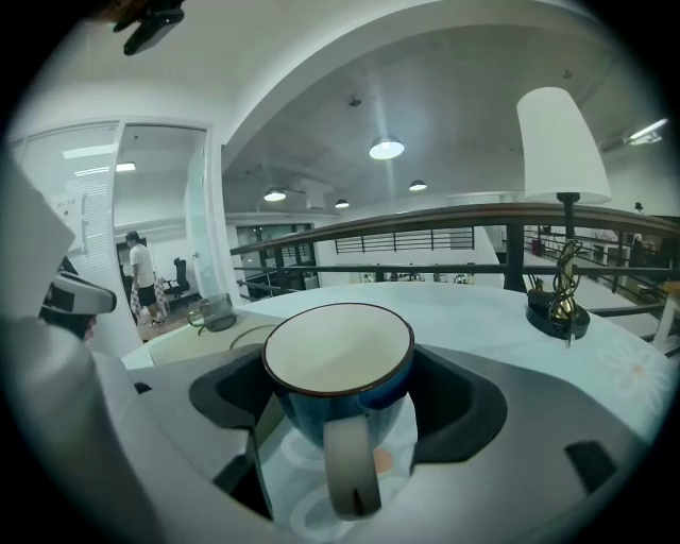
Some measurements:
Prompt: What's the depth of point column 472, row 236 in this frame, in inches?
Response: Approx. 173 in.

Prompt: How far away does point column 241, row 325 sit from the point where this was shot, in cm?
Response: Approx. 23 cm.

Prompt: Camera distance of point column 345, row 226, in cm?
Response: Approx. 75 cm.

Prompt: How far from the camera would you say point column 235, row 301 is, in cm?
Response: Approx. 148 cm.

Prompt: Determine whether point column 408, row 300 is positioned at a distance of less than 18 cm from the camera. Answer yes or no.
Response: No.

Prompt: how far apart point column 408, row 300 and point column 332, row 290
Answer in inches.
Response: Approx. 9 in.

